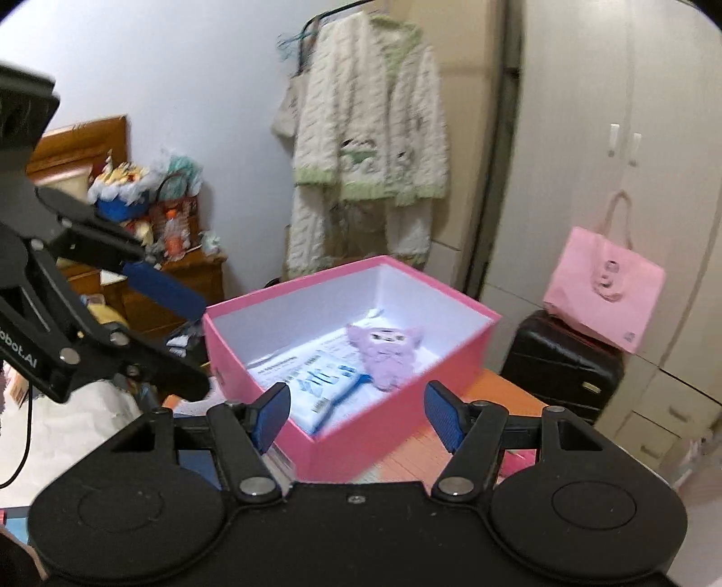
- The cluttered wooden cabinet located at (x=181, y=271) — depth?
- ~98.8 centimetres
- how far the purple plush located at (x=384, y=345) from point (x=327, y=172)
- ~63.7 centimetres
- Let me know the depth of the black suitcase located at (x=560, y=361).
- ~77.0 centimetres
